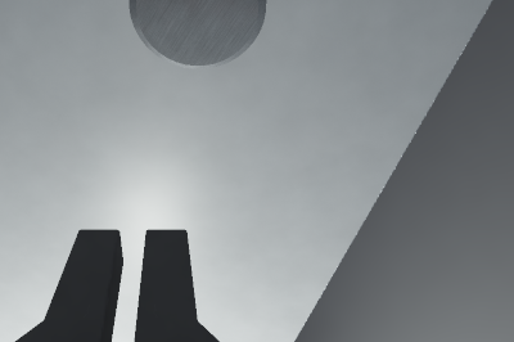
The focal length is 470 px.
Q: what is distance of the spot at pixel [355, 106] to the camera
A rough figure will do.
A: 391 mm
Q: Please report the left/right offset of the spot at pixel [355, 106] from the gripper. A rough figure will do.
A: 147 mm right
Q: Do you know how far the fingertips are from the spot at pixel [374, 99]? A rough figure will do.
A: 331 mm
